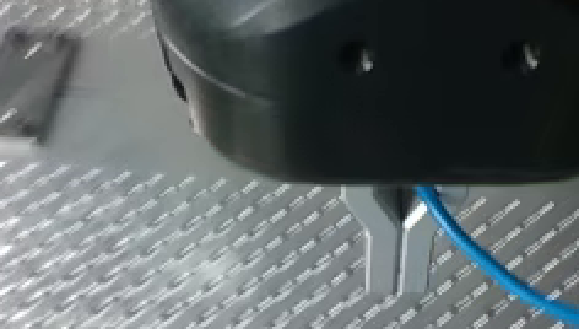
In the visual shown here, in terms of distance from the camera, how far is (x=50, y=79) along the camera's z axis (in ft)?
1.72

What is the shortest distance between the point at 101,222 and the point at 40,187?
0.05 meters

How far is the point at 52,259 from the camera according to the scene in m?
0.44

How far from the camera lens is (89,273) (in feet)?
1.43

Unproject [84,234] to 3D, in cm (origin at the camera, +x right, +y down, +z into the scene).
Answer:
(-12.1, 4.2, 45.1)

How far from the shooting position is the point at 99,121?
1.652ft

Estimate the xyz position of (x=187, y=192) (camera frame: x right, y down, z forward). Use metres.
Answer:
(-0.062, 0.018, 0.464)

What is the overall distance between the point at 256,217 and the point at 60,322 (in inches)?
4.92

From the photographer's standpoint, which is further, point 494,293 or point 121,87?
point 121,87

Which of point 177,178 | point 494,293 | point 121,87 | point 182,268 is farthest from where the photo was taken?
point 121,87

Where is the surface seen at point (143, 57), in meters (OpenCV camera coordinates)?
(-0.100, -0.073, 0.536)

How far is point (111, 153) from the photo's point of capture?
48.7 cm

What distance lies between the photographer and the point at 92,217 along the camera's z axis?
0.46 metres

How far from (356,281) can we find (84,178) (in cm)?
18.5

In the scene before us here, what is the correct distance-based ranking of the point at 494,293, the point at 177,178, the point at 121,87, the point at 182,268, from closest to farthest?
the point at 494,293 → the point at 182,268 → the point at 177,178 → the point at 121,87

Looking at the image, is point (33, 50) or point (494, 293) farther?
point (33, 50)

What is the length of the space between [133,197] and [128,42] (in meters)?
0.13

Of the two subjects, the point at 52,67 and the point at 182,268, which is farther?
the point at 52,67

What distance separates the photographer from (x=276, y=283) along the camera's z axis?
0.42m

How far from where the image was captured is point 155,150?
0.48 m

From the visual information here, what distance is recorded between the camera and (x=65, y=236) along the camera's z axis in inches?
17.78

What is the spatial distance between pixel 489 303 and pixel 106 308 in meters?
0.21

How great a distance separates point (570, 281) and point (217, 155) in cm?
22.8
